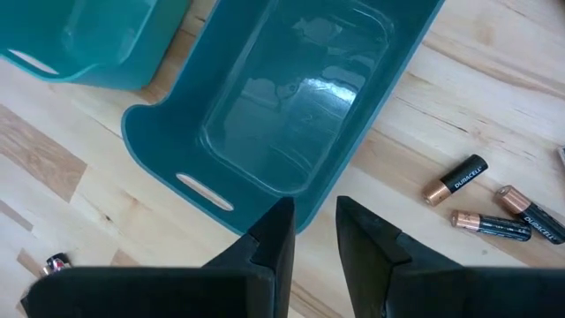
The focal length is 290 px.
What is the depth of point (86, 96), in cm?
29.4
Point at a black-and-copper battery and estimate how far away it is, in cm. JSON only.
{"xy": [442, 188], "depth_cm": 20.9}
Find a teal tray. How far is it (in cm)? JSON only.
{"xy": [252, 133], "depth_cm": 25.1}
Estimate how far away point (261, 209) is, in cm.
21.2
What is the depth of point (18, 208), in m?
0.31
